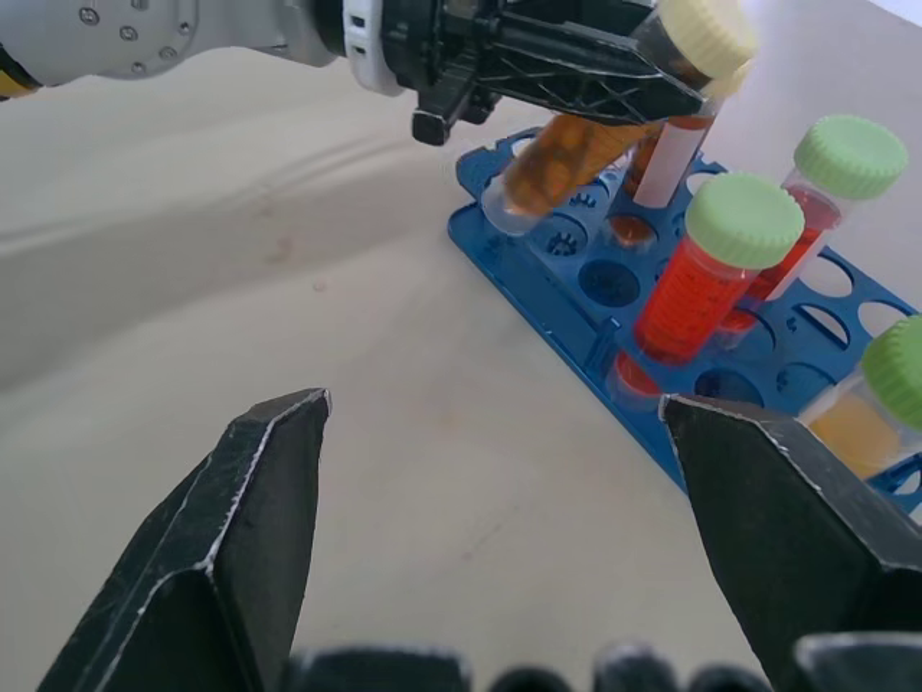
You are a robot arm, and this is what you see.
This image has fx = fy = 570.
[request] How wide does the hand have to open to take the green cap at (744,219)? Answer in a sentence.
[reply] The green cap at (744,219) has a width of 3.4 cm.
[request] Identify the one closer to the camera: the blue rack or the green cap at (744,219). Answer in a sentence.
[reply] When the blue rack and the green cap at (744,219) are compared by distance to the camera, the closer is the green cap.
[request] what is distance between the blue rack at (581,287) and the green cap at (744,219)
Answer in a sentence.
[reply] Measured in 3D, the distance from the blue rack at (581,287) to the green cap at (744,219) is 8.8 cm.
